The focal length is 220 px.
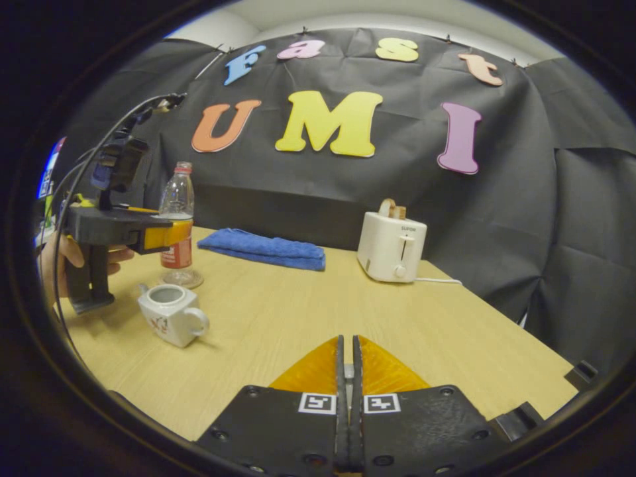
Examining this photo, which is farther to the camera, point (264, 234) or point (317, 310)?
point (264, 234)

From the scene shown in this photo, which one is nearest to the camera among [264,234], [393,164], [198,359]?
[198,359]

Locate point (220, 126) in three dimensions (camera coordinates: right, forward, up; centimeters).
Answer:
(-42.9, 70.6, 52.3)

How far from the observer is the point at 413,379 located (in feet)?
0.246

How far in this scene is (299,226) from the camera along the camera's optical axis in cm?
72.0

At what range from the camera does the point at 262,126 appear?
2.225ft

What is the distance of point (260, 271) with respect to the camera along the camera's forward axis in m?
0.464

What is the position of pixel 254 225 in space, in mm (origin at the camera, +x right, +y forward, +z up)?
(-229, 741, 53)

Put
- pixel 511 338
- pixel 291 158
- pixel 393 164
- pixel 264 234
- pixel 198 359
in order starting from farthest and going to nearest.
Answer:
pixel 264 234
pixel 291 158
pixel 393 164
pixel 511 338
pixel 198 359

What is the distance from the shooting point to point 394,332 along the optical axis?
26.5 centimetres

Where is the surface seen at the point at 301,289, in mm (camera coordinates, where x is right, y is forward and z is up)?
(-33, 397, -111)

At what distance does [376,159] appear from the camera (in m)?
0.617

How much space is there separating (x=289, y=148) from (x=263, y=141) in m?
0.109

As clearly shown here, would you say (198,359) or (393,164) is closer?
(198,359)

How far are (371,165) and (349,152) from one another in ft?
0.299

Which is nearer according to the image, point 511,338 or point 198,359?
point 198,359

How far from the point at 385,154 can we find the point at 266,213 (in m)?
0.457

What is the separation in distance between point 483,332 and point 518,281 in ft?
1.622

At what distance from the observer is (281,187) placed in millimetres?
697

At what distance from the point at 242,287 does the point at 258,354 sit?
190mm

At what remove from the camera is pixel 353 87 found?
590mm

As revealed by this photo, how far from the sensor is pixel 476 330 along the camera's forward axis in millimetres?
252

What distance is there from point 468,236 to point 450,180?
220 millimetres
